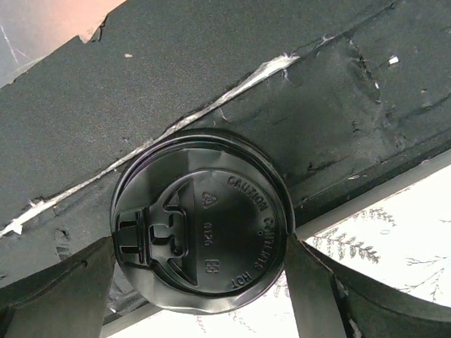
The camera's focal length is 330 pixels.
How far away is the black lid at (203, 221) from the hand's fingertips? roughly 1.5cm
